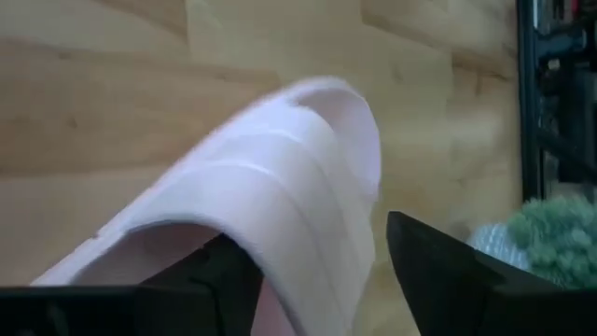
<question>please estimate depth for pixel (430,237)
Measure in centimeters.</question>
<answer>8cm</answer>
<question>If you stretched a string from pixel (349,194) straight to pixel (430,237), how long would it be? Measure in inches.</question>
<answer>2in</answer>
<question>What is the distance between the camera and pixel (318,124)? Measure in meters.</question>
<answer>0.13m</answer>
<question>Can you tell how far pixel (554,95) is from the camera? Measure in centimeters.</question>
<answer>45cm</answer>
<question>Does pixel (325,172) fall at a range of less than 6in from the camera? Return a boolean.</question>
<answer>true</answer>
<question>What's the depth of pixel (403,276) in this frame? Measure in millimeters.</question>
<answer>93mm</answer>
